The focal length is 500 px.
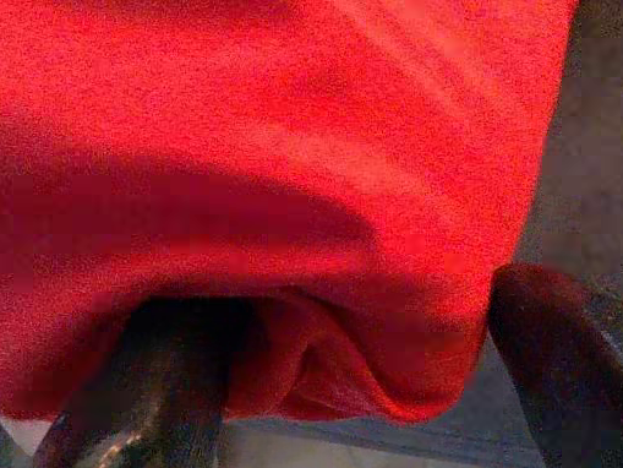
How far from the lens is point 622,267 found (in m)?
0.259

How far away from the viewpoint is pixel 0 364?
67 millimetres

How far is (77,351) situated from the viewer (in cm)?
6.9

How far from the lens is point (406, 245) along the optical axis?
6.5 cm

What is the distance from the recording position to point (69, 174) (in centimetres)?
5.7

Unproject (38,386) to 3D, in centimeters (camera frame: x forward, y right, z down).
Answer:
(7.1, -4.0, 2.2)

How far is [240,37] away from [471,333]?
59mm

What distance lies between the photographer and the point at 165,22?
6.3 cm

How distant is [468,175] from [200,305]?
0.156 feet

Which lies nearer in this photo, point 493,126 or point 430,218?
point 430,218

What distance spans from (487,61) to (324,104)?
4.3cm

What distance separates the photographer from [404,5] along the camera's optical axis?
0.263 feet

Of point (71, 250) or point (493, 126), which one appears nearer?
point (71, 250)

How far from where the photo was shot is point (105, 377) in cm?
6.1

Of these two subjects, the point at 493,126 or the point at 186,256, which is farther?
the point at 493,126

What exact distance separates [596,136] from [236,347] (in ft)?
0.889

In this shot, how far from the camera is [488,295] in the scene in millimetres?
87

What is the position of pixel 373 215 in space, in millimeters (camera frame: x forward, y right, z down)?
(62, 8, -2)

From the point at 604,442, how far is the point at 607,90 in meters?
0.279

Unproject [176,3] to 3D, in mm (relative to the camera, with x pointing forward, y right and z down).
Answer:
(63, -17, -29)
